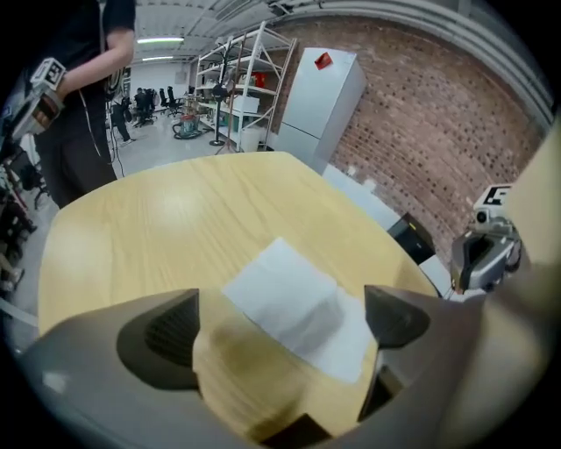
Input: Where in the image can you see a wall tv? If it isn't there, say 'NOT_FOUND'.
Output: NOT_FOUND
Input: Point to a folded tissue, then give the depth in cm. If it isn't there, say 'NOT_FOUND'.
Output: (x=298, y=305), 12.2 centimeters
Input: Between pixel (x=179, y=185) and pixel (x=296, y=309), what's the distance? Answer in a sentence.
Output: I get 24.4 centimeters.
